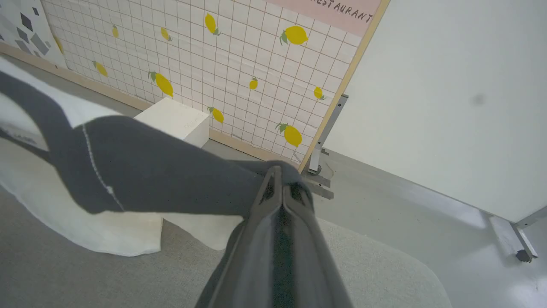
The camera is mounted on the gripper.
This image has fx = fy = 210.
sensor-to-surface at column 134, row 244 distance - 0.30 m
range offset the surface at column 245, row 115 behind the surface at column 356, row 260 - 0.49 m
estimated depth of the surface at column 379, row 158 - 1.02 m
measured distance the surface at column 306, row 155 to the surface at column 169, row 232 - 0.67 m
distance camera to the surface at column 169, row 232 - 0.33 m
